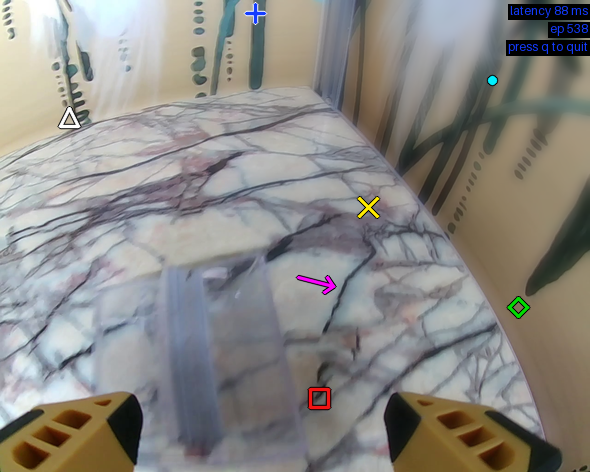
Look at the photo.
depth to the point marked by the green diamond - 21.9 centimeters
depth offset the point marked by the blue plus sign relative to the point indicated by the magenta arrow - 13.6 centimeters
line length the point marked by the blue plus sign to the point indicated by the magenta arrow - 39.4 centimeters
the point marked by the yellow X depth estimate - 27.8 centimeters
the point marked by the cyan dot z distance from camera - 20.1 centimeters
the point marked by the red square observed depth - 17.0 centimeters
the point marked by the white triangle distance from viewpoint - 37.7 centimeters
